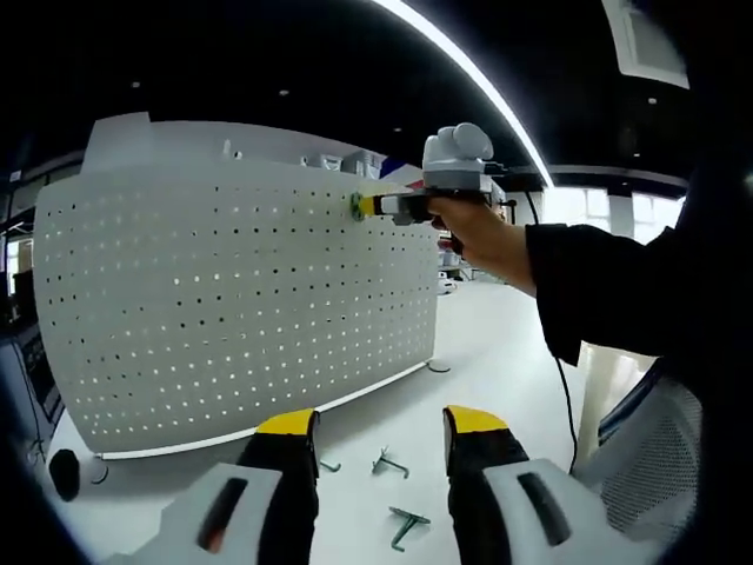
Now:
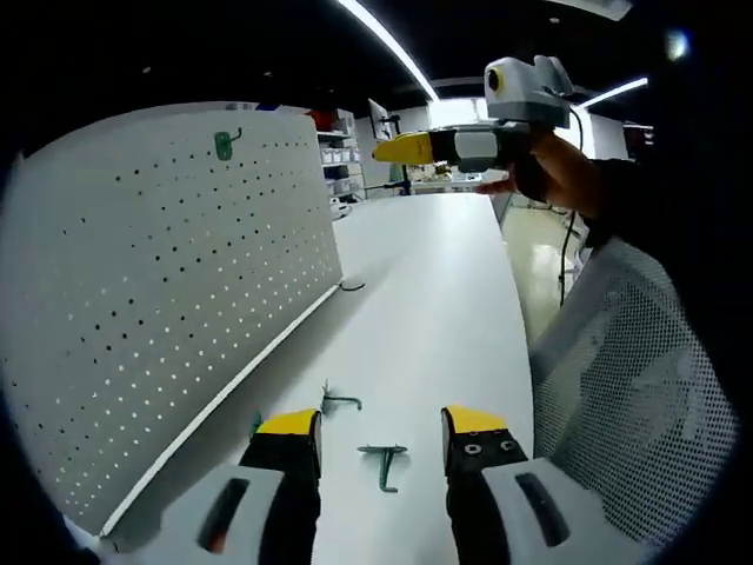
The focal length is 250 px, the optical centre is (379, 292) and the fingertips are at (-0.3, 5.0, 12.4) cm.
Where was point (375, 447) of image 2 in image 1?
[403, 511]
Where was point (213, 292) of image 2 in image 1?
[298, 322]
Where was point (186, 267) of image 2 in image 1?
[281, 291]
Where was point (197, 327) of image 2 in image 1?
[272, 347]
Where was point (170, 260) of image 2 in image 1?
[268, 279]
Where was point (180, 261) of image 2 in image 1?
[277, 284]
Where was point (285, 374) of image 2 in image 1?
[348, 428]
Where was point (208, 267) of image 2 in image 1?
[301, 299]
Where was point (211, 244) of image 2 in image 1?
[310, 279]
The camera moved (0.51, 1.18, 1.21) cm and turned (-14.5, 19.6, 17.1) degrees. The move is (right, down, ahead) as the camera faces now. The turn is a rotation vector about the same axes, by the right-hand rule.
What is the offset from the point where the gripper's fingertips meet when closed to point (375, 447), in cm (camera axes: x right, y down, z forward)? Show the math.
In image 1: (403, 511)
Lens distortion: too large to triangulate
Depth ≈ 18.8 cm
Right of the camera ≈ -0.3 cm
Down from the camera ≈ 13.5 cm
Offset = (right, down, depth) − fingertips = (-0.3, 13.5, 18.8) − (-0.3, 5.0, 12.4) = (0.0, 8.5, 6.4) cm
Between the fingers? no
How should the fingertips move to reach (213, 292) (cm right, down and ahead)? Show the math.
In image 1: (298, 322)
Lens distortion: too large to triangulate
Depth ≈ 26.6 cm
Right of the camera ≈ -21.0 cm
Down from the camera ≈ -0.1 cm
Offset = (right, down, depth) − fingertips = (-21.0, -0.1, 26.6) − (-0.3, 5.0, 12.4) = (-20.7, -5.1, 14.2) cm
Between the fingers? no
